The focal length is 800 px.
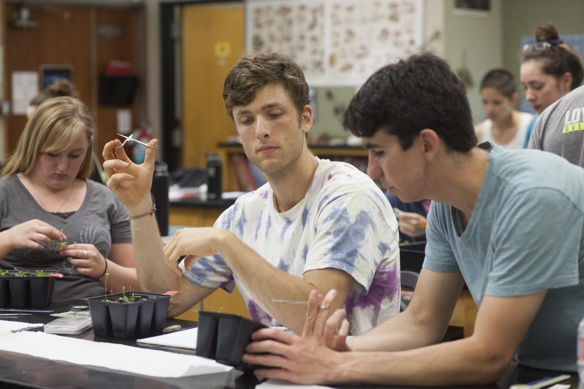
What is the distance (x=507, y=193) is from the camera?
5.21 feet

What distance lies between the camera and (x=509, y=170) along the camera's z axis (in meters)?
1.61

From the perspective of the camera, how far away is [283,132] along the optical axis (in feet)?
7.12

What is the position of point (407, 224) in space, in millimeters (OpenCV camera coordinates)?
(513, 134, 3564)

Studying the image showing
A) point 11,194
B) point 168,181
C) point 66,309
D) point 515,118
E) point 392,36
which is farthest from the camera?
point 392,36

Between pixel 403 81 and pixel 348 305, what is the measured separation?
0.74 metres

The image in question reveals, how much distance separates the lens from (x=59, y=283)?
9.39ft

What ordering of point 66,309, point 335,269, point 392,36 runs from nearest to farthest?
point 335,269, point 66,309, point 392,36

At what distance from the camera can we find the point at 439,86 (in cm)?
160

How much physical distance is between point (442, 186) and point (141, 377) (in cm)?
74

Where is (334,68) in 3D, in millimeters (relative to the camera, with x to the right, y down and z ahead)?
(377, -1119, 7078)

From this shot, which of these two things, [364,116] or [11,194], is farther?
[11,194]

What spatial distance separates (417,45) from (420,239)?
10.8 ft

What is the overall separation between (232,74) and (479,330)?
1.01 metres

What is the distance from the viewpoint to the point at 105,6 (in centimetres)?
788

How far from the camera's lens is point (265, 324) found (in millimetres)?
2211

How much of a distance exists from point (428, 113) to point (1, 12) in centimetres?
638

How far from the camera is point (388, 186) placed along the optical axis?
66.5 inches

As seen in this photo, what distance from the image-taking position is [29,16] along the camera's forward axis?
731 cm

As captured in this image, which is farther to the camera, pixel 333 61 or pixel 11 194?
pixel 333 61

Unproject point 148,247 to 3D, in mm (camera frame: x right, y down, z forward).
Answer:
(-425, 157, 2361)

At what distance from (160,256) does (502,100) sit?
3579 millimetres
